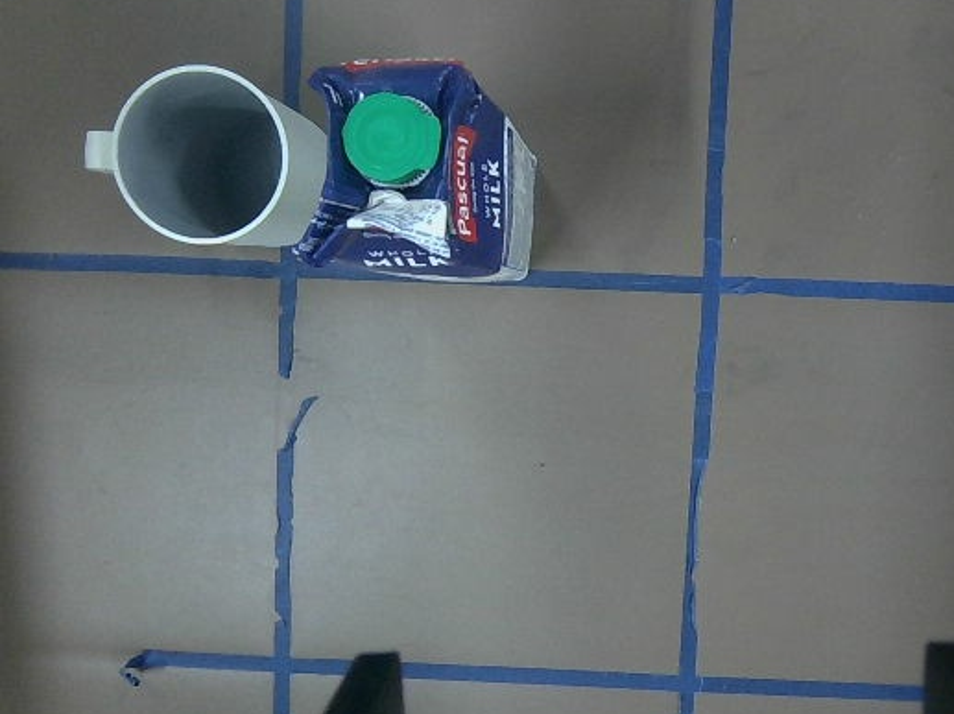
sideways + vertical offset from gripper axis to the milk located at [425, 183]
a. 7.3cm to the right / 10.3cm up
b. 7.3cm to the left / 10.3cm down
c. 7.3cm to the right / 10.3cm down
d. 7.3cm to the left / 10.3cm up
d

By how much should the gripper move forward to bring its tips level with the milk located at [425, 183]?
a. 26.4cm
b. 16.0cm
b

